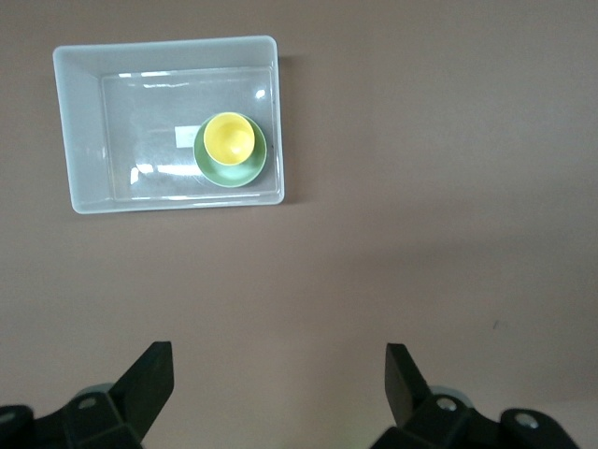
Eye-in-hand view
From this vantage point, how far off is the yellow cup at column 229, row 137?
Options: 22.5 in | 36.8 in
22.5 in
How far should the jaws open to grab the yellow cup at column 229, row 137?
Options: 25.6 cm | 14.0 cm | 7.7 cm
7.7 cm
